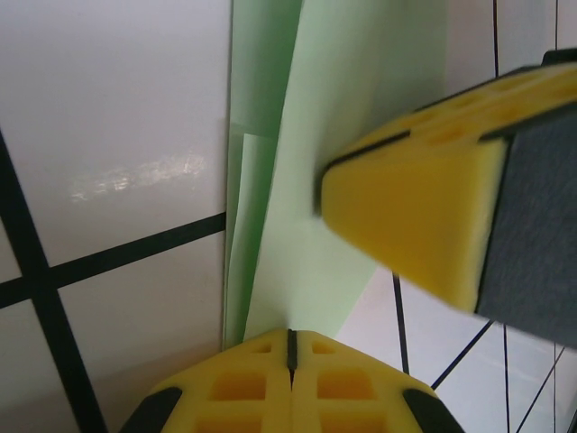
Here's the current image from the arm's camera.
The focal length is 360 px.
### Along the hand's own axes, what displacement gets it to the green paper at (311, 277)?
Right: 5 mm / up: 13 mm / forward: 14 mm

